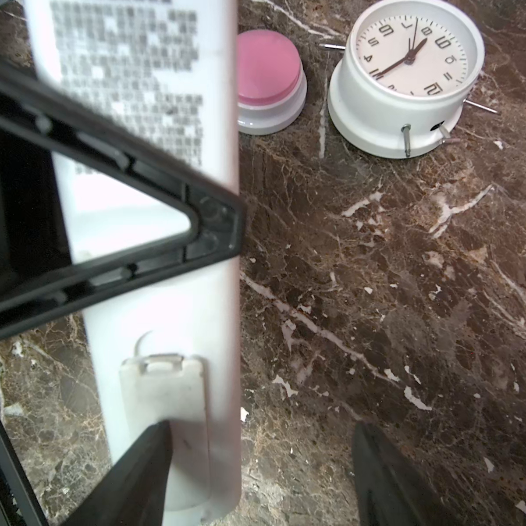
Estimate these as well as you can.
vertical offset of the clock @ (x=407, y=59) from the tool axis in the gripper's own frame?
Up 4.8 inches
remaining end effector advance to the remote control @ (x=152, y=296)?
0.5 inches
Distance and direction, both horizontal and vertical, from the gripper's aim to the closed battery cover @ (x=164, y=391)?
Left 1.1 inches; up 0.6 inches
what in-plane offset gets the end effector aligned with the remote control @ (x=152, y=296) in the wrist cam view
Left 1.2 inches; up 1.7 inches
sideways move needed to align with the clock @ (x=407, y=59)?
Right 4.7 inches
